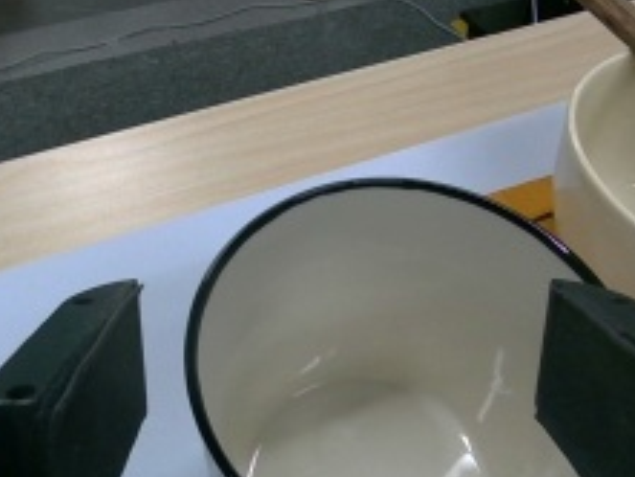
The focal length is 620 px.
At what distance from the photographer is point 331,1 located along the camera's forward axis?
66.02 inches

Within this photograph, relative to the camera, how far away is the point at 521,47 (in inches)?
15.83

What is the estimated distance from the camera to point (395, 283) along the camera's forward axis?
0.168 metres

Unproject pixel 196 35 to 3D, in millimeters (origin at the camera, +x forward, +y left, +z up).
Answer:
(1544, 298, 497)

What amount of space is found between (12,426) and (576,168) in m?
0.180

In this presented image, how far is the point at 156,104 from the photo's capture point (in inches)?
53.44

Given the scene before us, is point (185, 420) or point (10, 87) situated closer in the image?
point (185, 420)

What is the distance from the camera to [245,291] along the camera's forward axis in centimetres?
14.3

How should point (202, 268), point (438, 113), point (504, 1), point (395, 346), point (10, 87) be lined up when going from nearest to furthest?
1. point (395, 346)
2. point (202, 268)
3. point (438, 113)
4. point (10, 87)
5. point (504, 1)

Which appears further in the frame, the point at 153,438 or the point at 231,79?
the point at 231,79

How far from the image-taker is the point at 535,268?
0.143m

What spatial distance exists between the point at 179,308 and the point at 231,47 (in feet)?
4.540

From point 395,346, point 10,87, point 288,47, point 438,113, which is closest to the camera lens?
point 395,346

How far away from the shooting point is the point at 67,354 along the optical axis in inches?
2.85

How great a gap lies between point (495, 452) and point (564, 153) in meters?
0.098

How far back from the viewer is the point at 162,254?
0.250 m

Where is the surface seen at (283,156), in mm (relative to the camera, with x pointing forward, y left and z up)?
(325, 18, 42)

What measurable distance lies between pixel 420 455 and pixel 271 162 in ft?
0.570

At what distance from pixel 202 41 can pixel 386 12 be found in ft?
1.582

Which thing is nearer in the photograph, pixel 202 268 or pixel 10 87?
pixel 202 268

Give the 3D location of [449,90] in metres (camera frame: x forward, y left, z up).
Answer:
(0.369, -0.076, 0.085)

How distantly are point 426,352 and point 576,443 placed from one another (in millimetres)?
100

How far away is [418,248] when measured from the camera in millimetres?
157
